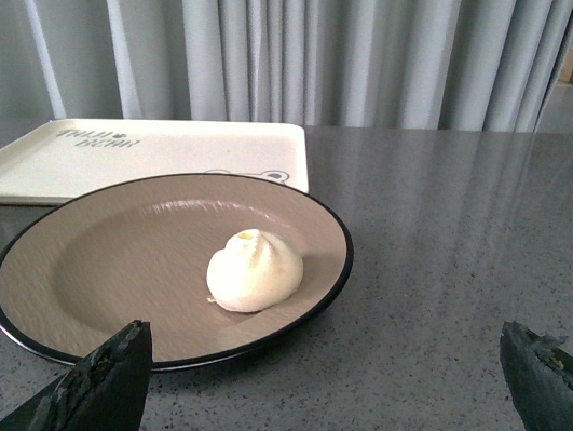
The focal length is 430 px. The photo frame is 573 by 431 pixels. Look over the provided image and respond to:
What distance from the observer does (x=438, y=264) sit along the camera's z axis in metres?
0.353

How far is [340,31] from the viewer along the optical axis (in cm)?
66.4

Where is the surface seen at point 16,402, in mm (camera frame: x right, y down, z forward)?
(-145, 100, 222)

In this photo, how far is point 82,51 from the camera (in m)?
0.671

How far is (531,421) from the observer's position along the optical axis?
3.40 inches

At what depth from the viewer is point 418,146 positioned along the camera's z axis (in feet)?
2.077

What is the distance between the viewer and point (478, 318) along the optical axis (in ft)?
0.964

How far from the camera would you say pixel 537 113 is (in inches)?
27.49

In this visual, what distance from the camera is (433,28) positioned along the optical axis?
64.3 cm

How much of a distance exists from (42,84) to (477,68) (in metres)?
0.712

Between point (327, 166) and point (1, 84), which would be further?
point (1, 84)

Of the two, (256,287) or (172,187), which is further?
(172,187)

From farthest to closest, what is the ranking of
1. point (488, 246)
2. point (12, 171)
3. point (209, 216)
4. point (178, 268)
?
point (12, 171)
point (488, 246)
point (209, 216)
point (178, 268)

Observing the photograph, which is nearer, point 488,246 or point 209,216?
point 209,216

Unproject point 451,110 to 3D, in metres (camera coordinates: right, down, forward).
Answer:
(0.275, -0.174, 0.726)

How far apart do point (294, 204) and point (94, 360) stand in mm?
267

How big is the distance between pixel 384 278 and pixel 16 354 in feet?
0.837

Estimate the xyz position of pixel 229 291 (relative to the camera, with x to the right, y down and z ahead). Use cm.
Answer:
(-3.2, 4.3, 24.0)

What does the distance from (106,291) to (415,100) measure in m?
0.589

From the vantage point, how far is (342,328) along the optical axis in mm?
279

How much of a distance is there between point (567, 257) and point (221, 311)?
299 mm

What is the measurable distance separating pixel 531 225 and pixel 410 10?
0.398 meters

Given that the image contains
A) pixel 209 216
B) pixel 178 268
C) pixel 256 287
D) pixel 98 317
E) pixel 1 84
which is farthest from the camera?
pixel 1 84
